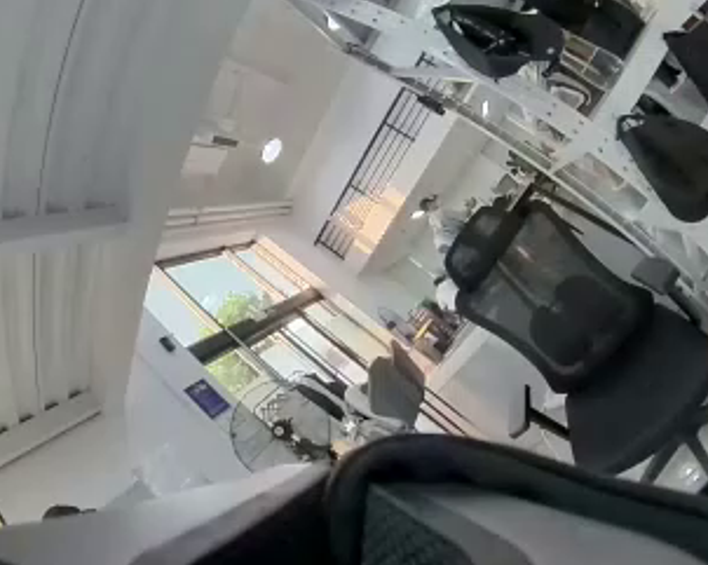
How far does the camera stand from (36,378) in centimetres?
220.4

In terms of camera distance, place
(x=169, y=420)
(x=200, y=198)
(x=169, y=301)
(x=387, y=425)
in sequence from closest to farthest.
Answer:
1. (x=387, y=425)
2. (x=169, y=420)
3. (x=169, y=301)
4. (x=200, y=198)

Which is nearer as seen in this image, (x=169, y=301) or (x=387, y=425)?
(x=387, y=425)

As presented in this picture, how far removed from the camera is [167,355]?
3.885m

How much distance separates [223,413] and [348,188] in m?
5.206

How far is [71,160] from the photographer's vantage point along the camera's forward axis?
162.3cm

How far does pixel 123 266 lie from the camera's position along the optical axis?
223.3 cm

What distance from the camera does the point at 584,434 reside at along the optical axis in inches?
40.81

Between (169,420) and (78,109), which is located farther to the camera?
(169,420)

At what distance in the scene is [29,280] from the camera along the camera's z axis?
69.42 inches

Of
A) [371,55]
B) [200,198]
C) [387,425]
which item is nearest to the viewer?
[371,55]

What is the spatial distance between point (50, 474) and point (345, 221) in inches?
256.85

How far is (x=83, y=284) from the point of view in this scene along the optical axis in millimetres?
2201

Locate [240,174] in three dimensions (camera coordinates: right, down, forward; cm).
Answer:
(-213.9, -206.0, 640.5)

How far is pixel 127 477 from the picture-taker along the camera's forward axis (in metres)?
2.622

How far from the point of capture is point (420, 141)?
649.6cm

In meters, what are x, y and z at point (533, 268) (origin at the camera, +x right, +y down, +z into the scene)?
(0.711, -0.059, 1.334)

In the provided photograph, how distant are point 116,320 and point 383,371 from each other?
2.101 m

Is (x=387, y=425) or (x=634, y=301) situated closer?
(x=634, y=301)

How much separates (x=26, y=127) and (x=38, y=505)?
285.2 centimetres

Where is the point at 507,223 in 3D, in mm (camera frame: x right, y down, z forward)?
(606, -233, 1342)

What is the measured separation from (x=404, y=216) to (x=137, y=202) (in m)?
5.606

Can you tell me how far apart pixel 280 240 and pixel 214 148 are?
2504mm
